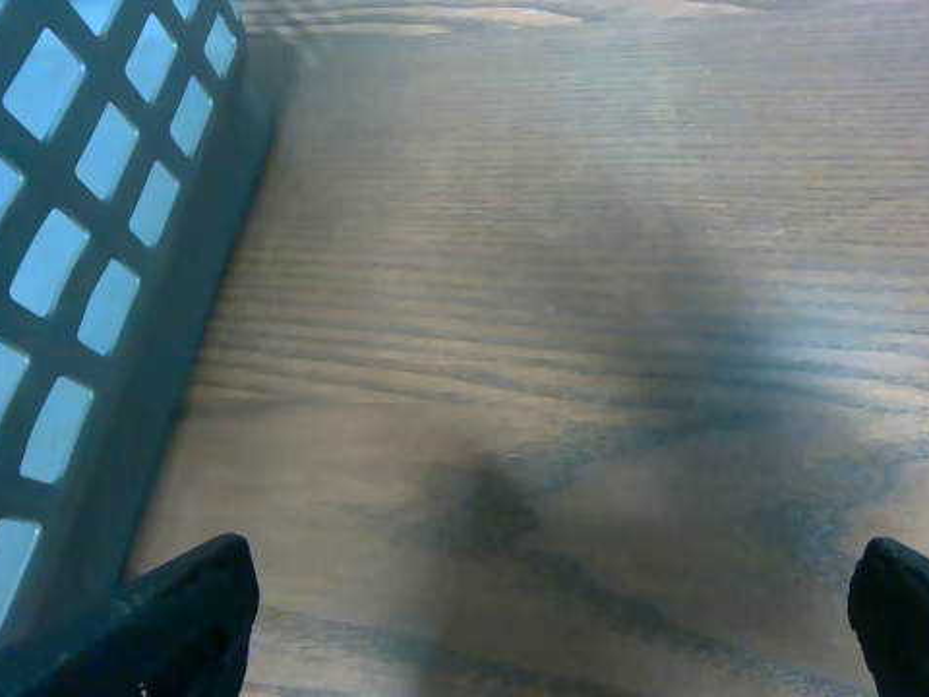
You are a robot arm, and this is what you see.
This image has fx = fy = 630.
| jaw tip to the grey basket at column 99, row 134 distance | 16.3 cm. |
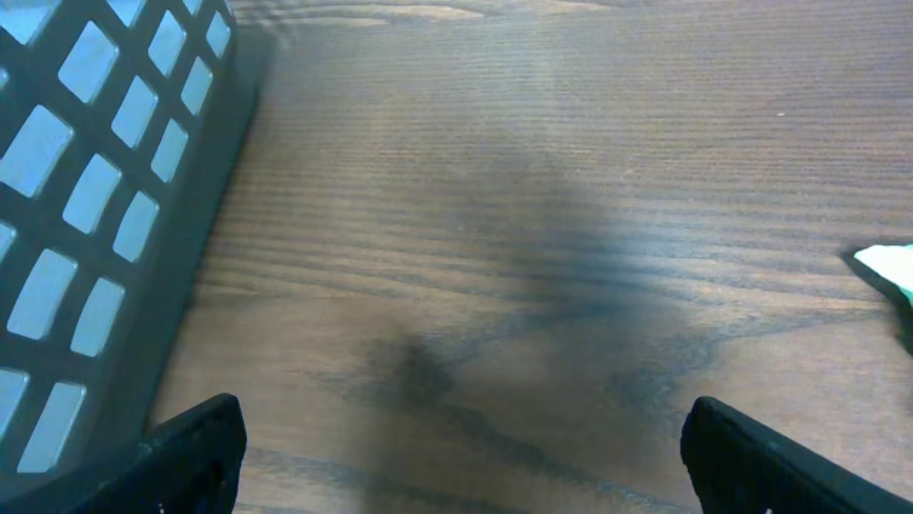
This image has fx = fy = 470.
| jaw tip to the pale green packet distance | 18.6 cm. |
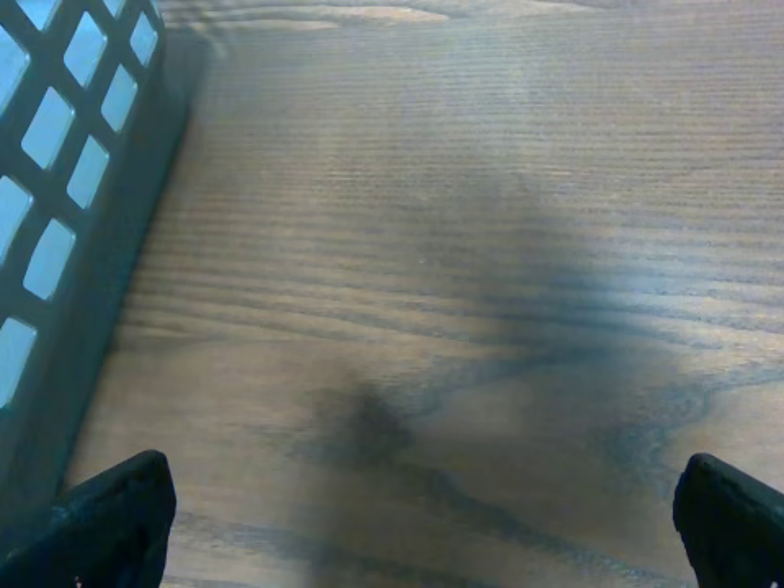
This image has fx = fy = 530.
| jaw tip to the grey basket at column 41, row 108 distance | 16.3 cm. |
